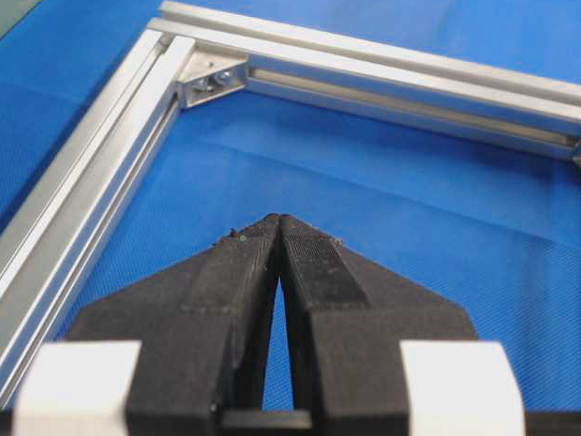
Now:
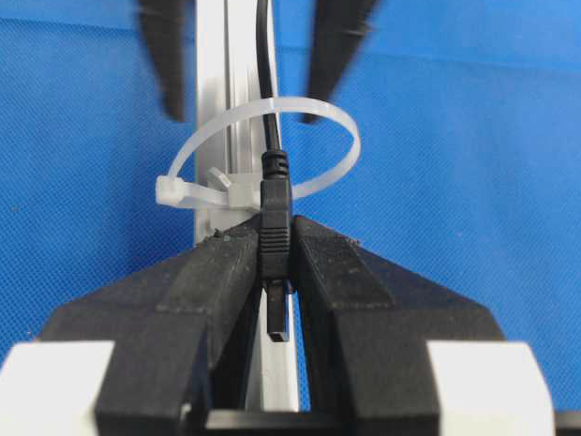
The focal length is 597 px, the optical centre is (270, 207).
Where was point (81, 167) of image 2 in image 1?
[542, 371]
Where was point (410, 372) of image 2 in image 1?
on the gripper
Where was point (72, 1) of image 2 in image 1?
[519, 210]
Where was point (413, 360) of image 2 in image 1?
on the gripper
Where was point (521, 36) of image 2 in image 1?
out of view
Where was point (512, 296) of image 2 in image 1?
out of view
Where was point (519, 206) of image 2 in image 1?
out of view
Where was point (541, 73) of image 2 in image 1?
out of view
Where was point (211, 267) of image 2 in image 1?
on the gripper
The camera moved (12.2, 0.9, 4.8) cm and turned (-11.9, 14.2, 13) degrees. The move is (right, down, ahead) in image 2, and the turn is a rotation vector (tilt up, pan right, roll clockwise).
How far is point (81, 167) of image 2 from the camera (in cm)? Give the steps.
Same point in image 1: (542, 371)
Lens distortion: small
Without the rotation = (542, 371) rotated by (11.9, -14.2, -13) degrees = (388, 194)
Shift in x = 388 - 81 = 307 px
Pixels from centre = 388 - 270 = 118 px
Depth = (focal length × move right - pixels from centre × move ahead) / shift = (597 × 12.2 - 118 × 4.8) / 307 = (7283.4 - 566.4) / 307 = 6717 / 307 = 21.9 cm
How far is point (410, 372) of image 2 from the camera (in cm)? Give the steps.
Same point in image 1: it moves with the camera, so can't triangulate
Estimated depth ≈ 6.5 cm
